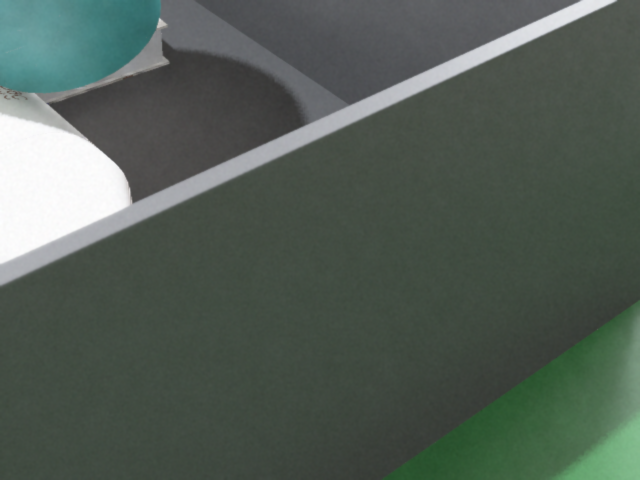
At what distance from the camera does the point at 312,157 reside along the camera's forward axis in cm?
20.0

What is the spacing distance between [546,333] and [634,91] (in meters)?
0.076

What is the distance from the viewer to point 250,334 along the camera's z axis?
0.709 feet

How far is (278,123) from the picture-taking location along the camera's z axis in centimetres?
40.6

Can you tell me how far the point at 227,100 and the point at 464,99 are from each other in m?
0.205

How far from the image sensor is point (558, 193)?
271 mm

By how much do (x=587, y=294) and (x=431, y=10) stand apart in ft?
0.353

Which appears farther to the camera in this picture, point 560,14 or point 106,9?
point 106,9

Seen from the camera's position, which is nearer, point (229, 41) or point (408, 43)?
point (408, 43)

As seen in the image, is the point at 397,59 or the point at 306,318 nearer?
the point at 306,318

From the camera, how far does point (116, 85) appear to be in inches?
16.56

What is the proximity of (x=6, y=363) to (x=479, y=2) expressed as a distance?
0.215 meters

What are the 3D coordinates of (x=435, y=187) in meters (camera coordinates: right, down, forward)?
(0.024, -0.011, 0.233)

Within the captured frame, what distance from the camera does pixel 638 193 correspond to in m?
0.303

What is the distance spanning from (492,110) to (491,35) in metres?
0.120

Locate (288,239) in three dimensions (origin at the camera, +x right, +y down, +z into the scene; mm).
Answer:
(-6, 0, 208)

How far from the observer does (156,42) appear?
426 millimetres

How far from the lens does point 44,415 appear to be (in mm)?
188

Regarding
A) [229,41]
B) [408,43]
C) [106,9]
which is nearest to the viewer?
[106,9]

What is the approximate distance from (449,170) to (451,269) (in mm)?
31

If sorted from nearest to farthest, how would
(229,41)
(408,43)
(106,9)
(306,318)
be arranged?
(306,318) → (106,9) → (408,43) → (229,41)

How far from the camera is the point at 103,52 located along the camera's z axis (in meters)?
0.317

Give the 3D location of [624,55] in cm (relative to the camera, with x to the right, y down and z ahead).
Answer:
(7.0, -4.2, 25.7)
